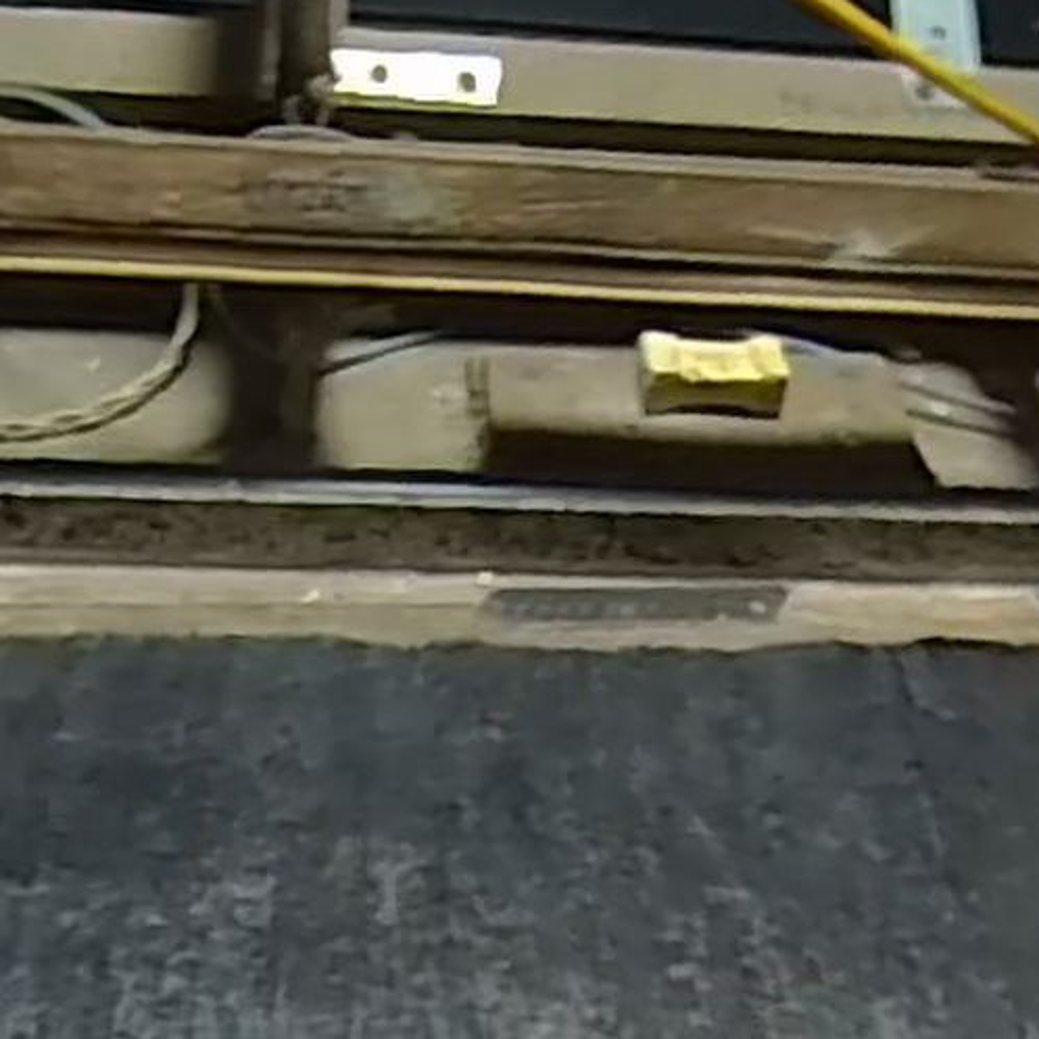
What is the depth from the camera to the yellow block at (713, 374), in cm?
55.2
